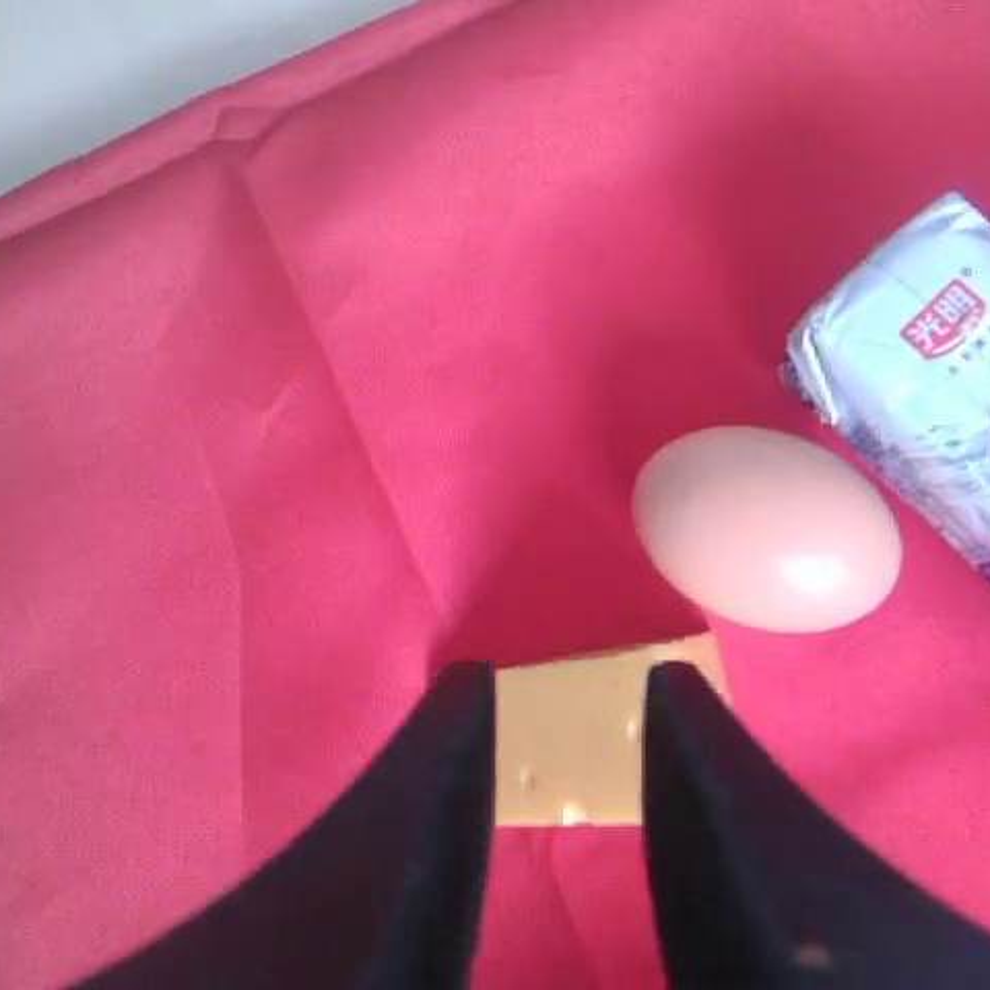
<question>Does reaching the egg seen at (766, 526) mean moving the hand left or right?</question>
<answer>right</answer>
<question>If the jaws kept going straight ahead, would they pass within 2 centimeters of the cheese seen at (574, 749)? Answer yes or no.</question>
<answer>no</answer>
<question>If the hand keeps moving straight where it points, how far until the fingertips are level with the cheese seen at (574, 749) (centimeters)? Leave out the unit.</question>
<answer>7.6</answer>
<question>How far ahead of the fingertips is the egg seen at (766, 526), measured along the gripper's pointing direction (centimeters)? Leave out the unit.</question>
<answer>9.3</answer>
